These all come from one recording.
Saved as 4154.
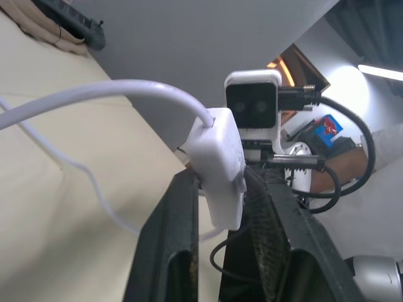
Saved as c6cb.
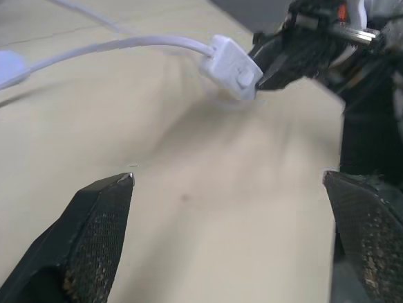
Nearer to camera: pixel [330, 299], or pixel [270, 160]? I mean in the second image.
pixel [330, 299]
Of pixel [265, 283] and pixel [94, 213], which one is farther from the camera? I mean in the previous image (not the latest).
pixel [94, 213]
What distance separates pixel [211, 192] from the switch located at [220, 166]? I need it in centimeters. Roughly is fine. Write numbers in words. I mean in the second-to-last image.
two centimetres
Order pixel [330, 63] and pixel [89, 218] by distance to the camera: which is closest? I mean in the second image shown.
pixel [89, 218]
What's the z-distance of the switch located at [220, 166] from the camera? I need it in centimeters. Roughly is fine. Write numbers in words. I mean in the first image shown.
nine centimetres
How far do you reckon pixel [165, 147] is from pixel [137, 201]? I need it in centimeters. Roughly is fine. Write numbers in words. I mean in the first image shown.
thirty-one centimetres
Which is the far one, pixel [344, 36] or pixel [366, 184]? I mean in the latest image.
pixel [344, 36]
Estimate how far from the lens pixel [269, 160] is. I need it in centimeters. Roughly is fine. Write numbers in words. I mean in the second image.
thirty-three centimetres
